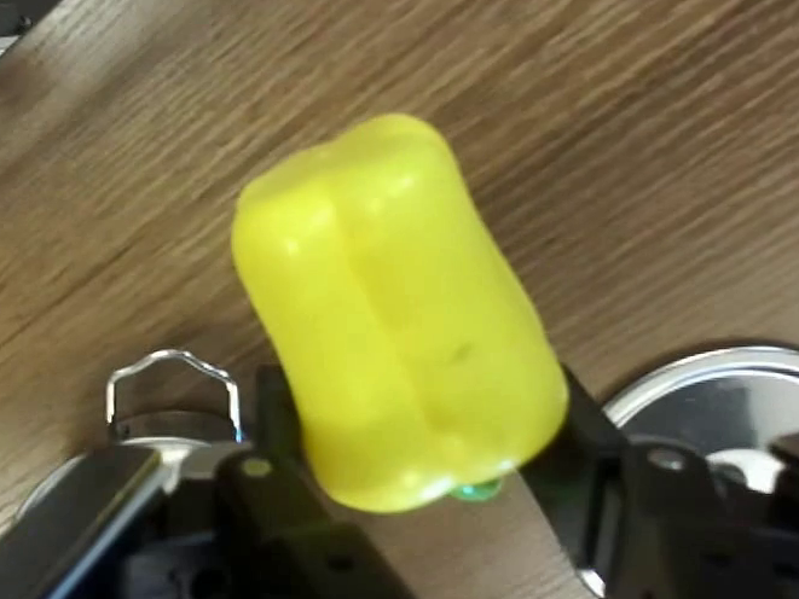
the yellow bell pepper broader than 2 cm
Yep.

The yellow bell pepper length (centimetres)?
6.5

